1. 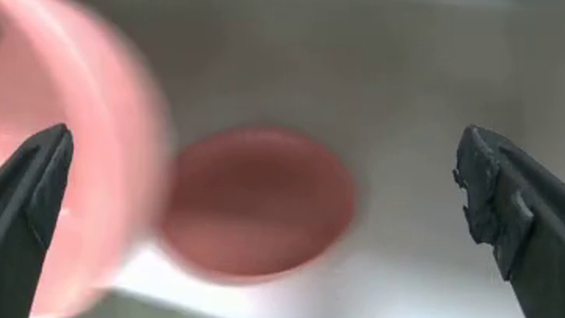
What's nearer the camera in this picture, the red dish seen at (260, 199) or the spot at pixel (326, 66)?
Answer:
Of the red dish seen at (260, 199) and the spot at pixel (326, 66), the lower depth value goes to the red dish seen at (260, 199).
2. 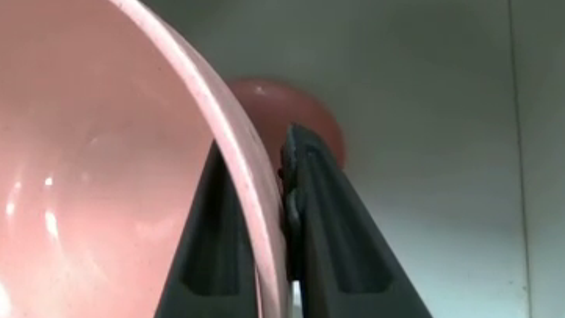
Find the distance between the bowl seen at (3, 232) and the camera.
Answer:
The bowl seen at (3, 232) has a depth from the camera of 0.160 m.
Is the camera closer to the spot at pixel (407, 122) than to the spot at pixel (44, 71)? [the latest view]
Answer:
no
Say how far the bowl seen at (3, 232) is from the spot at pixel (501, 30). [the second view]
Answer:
The distance from the bowl seen at (3, 232) to the spot at pixel (501, 30) is 0.447 m.
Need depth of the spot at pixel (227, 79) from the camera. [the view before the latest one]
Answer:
Relative to the camera, the spot at pixel (227, 79) sits at a depth of 0.532 m.
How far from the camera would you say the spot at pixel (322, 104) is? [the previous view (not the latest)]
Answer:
Seen from the camera, the spot at pixel (322, 104) lies at a depth of 0.502 m.
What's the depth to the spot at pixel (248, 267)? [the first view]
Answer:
The depth of the spot at pixel (248, 267) is 0.361 m.
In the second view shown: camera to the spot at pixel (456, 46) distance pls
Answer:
The camera is separated from the spot at pixel (456, 46) by 0.463 m.
